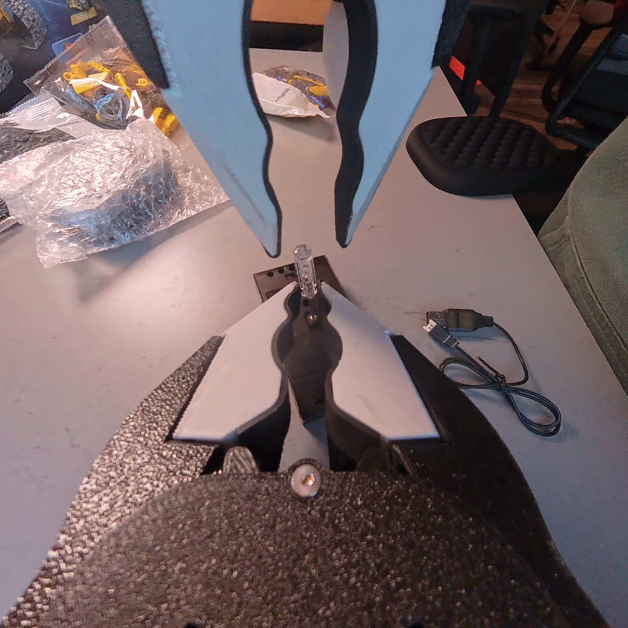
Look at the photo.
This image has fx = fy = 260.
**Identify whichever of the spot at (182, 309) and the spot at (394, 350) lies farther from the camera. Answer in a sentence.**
The spot at (182, 309) is deeper.

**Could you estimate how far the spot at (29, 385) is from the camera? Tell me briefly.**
Looks like 16.6 centimetres.

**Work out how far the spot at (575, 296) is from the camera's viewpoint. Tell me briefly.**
About 21.6 centimetres from the camera.

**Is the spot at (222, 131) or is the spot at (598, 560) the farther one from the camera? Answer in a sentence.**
The spot at (598, 560) is further.

